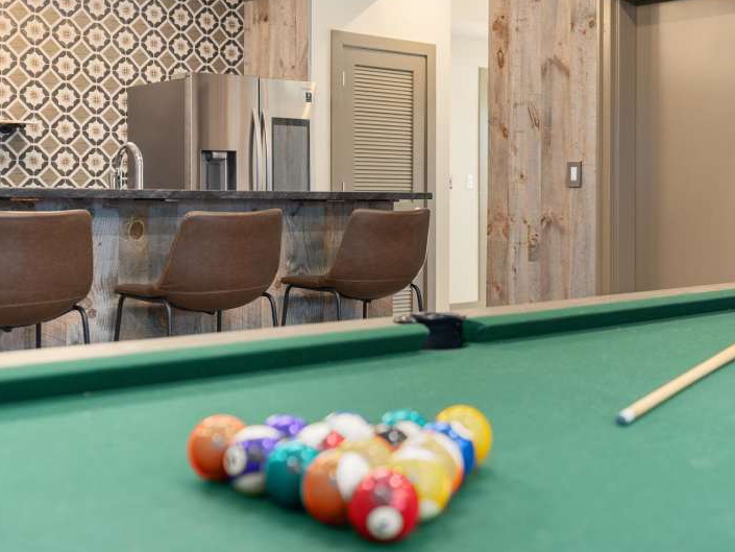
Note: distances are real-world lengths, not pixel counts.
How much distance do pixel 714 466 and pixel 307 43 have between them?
18.3ft

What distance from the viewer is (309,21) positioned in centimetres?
617

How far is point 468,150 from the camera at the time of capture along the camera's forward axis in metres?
8.25

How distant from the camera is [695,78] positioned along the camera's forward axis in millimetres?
4274

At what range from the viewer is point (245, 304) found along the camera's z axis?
3.69 m

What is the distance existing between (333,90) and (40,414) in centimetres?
527

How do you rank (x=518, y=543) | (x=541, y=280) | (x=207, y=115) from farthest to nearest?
(x=207, y=115)
(x=541, y=280)
(x=518, y=543)

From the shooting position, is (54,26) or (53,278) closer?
(53,278)

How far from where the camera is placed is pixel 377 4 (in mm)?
6440

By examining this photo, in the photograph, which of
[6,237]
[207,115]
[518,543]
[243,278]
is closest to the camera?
[518,543]

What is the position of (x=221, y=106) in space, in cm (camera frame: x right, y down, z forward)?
(-87, -101, 568)

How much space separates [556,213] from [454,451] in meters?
3.93

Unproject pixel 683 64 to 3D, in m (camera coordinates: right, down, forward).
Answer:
(1.47, -0.99, 4.33)

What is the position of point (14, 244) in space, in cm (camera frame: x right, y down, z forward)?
(-109, -10, 301)

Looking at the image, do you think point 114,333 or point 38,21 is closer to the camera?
point 114,333

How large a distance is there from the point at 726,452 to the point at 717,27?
11.9 feet

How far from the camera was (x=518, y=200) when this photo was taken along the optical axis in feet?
15.9

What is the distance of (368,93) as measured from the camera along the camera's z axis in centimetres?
640

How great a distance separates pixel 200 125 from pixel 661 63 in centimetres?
272

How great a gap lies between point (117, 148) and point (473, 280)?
333 cm

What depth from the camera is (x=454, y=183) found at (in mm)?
8189

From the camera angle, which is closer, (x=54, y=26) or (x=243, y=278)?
(x=243, y=278)

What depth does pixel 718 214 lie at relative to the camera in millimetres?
4205
